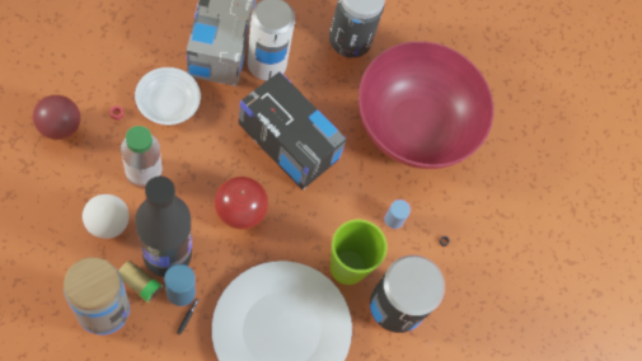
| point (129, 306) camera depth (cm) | 112.0 |
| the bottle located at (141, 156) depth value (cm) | 111.2 |
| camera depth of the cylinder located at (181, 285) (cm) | 108.6 |
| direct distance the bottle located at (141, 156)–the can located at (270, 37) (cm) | 21.7 |
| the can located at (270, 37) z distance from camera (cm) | 115.9 |
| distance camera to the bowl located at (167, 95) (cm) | 124.1 |
